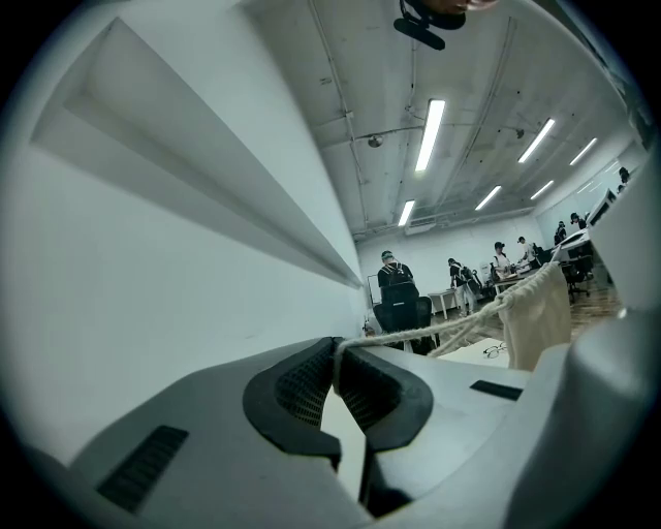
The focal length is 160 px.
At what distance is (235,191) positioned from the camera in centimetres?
43.0

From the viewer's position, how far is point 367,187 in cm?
311.2

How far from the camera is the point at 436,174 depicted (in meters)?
2.951

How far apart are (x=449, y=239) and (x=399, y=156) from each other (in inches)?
159.14

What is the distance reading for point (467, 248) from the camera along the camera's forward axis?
453.3cm

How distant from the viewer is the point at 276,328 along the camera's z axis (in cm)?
53.8

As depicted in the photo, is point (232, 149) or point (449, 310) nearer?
point (232, 149)

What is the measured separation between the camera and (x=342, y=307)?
1.802 m

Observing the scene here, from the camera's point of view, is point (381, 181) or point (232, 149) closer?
point (232, 149)

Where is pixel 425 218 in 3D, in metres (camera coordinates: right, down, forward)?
(3.049, -1.448, 4.414)

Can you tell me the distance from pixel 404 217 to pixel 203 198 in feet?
14.139

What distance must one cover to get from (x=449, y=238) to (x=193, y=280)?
649.5 centimetres

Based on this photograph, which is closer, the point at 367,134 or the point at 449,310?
the point at 367,134

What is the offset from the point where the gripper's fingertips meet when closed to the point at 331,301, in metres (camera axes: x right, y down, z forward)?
(0.010, 0.282, 1.273)

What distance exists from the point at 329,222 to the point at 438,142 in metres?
2.879

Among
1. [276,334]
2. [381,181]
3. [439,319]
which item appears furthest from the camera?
[439,319]

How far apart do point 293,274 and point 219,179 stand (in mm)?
537

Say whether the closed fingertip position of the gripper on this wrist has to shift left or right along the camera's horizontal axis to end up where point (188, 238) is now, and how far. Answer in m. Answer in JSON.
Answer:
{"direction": "left", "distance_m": 0.328}

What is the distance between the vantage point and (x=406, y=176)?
2.934 meters

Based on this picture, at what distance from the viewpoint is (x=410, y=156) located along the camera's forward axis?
7.855 ft

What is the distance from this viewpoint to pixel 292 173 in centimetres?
58.0

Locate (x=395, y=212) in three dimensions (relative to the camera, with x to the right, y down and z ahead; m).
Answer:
(1.958, -1.535, 4.310)

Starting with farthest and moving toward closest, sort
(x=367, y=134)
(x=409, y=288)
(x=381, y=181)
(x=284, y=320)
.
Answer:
(x=381, y=181) → (x=367, y=134) → (x=409, y=288) → (x=284, y=320)

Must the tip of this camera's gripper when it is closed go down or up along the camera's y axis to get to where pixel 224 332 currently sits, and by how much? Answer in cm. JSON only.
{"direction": "down", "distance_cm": 11.7}

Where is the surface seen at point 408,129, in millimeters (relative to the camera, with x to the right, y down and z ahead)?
(1087, -1841, 1607)

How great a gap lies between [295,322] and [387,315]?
3.273 ft

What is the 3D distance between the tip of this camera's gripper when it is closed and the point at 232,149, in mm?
441
